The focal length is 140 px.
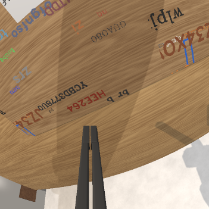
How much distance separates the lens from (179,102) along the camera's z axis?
0.220 meters

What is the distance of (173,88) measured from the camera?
0.649 ft

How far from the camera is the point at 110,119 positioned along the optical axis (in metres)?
0.226

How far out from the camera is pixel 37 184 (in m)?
0.473

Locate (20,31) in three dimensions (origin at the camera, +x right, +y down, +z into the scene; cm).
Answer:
(-9.0, -8.0, 11.7)

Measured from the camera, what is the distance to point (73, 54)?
5.73 inches

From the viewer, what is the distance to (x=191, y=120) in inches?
10.32

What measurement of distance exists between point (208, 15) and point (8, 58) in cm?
26.6

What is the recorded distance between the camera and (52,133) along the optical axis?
0.781 feet

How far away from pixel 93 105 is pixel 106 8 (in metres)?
0.129

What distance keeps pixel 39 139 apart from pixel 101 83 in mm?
173

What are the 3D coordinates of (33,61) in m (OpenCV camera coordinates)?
(-0.084, -0.051, 0.143)

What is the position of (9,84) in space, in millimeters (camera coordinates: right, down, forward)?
(-130, -27, 158)

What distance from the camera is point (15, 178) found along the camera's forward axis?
17.07 inches

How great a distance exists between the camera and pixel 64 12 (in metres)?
0.113
